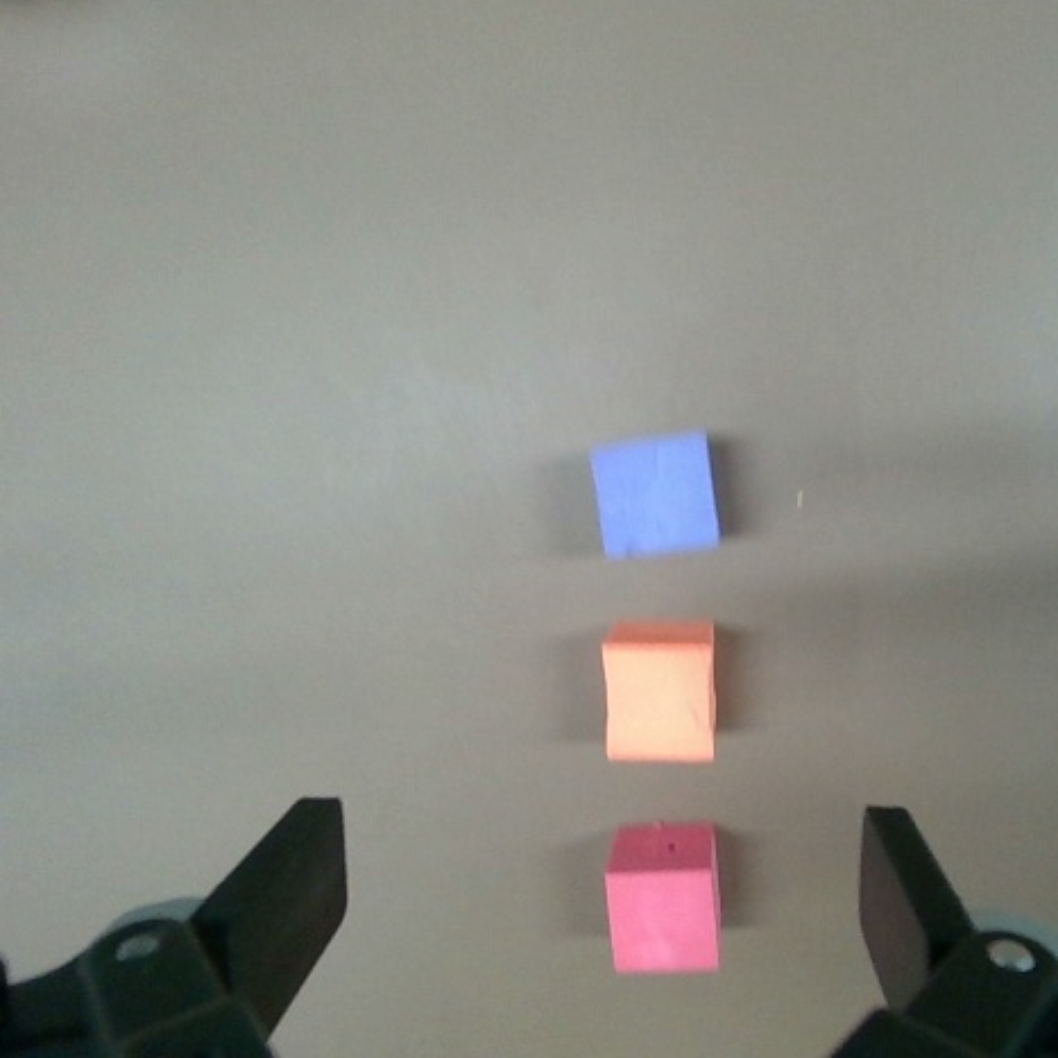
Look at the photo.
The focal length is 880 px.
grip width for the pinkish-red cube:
6.4 cm
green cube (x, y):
Not found
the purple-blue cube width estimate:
6.3 cm
